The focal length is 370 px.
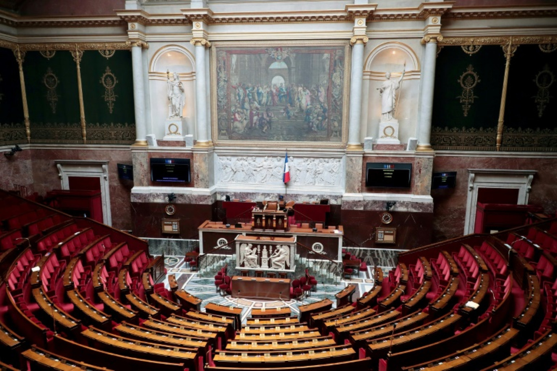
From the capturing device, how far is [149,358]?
19.9ft

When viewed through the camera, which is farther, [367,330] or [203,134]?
[203,134]

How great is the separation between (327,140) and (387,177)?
9.29ft

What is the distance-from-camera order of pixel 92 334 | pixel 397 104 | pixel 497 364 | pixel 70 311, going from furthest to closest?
pixel 397 104, pixel 70 311, pixel 92 334, pixel 497 364

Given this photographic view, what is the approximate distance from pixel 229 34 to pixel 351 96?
5483mm

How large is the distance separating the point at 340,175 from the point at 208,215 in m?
5.71

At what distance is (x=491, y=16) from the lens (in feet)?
45.2

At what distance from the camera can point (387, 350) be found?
6098 mm

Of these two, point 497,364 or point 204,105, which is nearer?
point 497,364

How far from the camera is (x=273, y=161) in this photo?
620 inches

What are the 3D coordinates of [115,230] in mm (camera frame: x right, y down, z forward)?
(-5917, 1618, 13516)

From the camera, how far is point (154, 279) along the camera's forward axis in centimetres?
1191

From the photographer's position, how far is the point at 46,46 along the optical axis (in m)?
15.9

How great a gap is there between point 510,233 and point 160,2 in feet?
50.0

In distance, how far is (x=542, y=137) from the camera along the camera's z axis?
1414cm

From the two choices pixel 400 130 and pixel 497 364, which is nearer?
pixel 497 364

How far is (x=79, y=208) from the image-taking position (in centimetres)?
1625

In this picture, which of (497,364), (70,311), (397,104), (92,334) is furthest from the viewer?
(397,104)

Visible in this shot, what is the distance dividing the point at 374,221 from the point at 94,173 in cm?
1231

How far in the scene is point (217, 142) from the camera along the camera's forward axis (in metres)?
15.9

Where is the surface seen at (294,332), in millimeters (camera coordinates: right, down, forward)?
(344, 3065, 7777)

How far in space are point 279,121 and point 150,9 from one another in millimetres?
6963

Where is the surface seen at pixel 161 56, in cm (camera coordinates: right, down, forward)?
(-491, -540, 1557)
